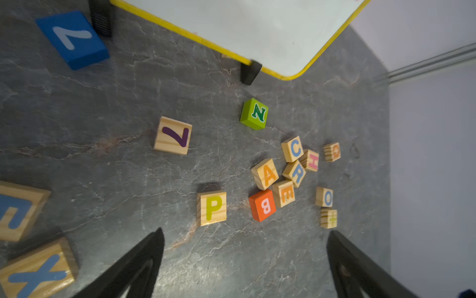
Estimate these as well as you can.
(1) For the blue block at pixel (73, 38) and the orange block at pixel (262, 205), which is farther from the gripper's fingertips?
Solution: blue block
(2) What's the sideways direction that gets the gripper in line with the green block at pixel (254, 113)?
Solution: right
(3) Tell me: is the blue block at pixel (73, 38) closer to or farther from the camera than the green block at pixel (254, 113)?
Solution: closer
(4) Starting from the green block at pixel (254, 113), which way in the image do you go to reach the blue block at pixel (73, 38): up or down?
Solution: up
